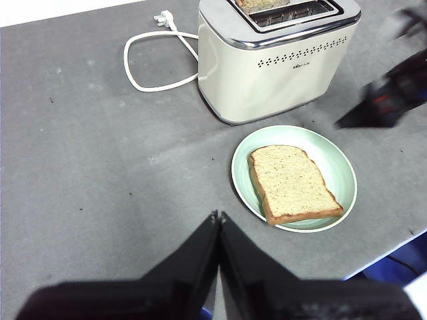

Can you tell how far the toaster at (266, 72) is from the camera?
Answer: In this image, the depth of the toaster at (266, 72) is roughly 46.1 centimeters.
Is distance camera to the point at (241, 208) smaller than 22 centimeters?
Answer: No
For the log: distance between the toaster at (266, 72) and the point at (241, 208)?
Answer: Going straight from the toaster at (266, 72) to the point at (241, 208) covers 21.2 centimeters.
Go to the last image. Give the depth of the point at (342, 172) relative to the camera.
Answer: Looking through the camera, the point at (342, 172) is about 50.1 centimeters away.
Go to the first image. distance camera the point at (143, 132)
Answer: In camera coordinates, the point at (143, 132) has a depth of 54.7 centimeters.
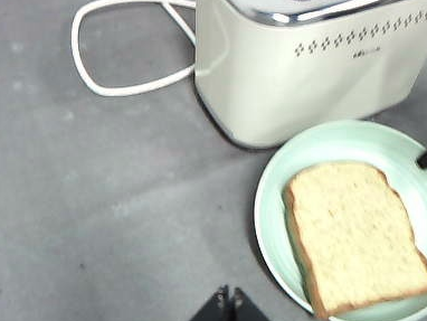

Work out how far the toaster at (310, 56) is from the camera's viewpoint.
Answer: The toaster at (310, 56) has a depth from the camera of 46.2 centimeters.
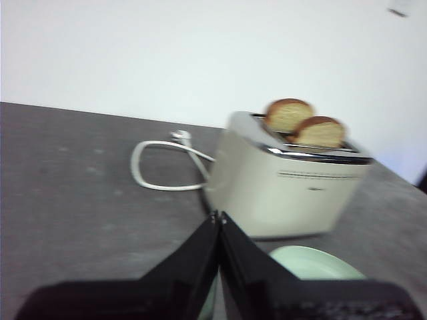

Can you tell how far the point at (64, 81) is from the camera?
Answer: The image puts the point at (64, 81) at a depth of 72.2 centimeters.
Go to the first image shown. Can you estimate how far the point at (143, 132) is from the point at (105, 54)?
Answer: Measured in 3D, the distance from the point at (105, 54) to the point at (143, 132) is 24.3 centimeters.
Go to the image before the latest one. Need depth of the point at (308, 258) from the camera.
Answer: Seen from the camera, the point at (308, 258) lies at a depth of 45.2 centimeters.
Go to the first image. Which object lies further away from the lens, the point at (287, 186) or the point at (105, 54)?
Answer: Between the point at (287, 186) and the point at (105, 54), the one lying at greater depth is the point at (105, 54).
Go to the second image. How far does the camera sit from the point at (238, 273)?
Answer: The point at (238, 273) is at a depth of 47.2 centimeters.
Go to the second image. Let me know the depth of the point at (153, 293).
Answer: The distance between the camera and the point at (153, 293) comes out to 45.8 centimeters.
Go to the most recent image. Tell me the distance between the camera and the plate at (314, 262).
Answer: The scene depth at the plate at (314, 262) is 49.1 centimeters.
